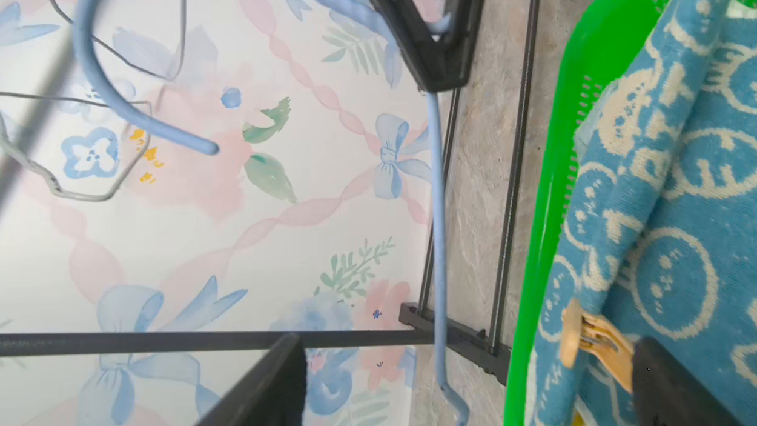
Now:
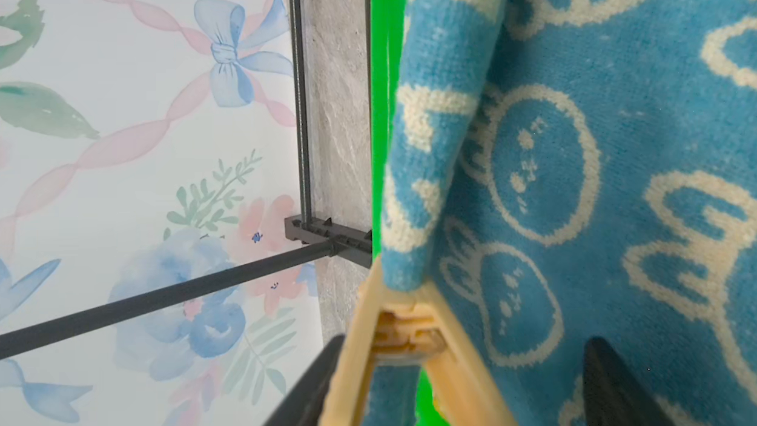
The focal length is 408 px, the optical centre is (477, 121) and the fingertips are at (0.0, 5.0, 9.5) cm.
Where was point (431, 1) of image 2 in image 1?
[630, 177]
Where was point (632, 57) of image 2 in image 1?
[742, 223]
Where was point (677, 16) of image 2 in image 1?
out of view
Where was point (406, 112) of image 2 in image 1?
[615, 226]
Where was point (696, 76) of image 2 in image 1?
out of view
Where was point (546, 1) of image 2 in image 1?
[686, 179]
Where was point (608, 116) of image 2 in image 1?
[724, 256]
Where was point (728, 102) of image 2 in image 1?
out of view
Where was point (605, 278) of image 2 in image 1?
[718, 367]
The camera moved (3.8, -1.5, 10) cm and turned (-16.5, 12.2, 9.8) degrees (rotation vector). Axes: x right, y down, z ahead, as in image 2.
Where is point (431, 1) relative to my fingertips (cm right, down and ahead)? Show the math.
In image 1: (630, 177)
Lens distortion: small
Corrected for the turn = (630, 177) rotated by (16.5, -12.2, -9.8) degrees = (535, 40)
Disparity in x = 535 − 431 = 104 px
Pixels from centre = 535 − 477 = 58 px
Depth = (focal length × move right − pixels from centre × move ahead) / disparity = (408 × 3.8 − 58 × 10) / 104 = (1550.4 − 580) / 104 = 970.4 / 104 = 9.3 cm
Right of the camera ≈ -1.0 cm
Down from the camera ≈ -2.6 cm
Offset = (right, down, depth) − fingertips = (-1.0, -2.6, 9.3) − (0.0, 5.0, 9.5) = (-1.0, -7.6, -0.2) cm
Would closing now pinch that exact spot? no
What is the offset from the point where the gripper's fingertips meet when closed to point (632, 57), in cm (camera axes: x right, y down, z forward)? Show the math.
In image 1: (742, 223)
Lens distortion: small
Corrected for the turn = (742, 223) rotated by (16.5, -12.2, -9.8) degrees = (632, 65)
Disparity in y = 65 − 57 = 8 px, too small to triangulate
Estimated depth ≈ 11.3 cm
Right of the camera = (x − centre x) × depth / focal length = (632 − 477) × 11.3 / 408 = 4.3 cm
Down from the camera = (y − centre y) × depth / focal length = (57 − 121) × 11.3 / 408 = -1.8 cm
Offset = (right, down, depth) − fingertips = (4.3, -1.8, 11.3) − (0.0, 5.0, 9.5) = (4.3, -6.8, 1.8) cm
Would closing now pinch that exact spot? no
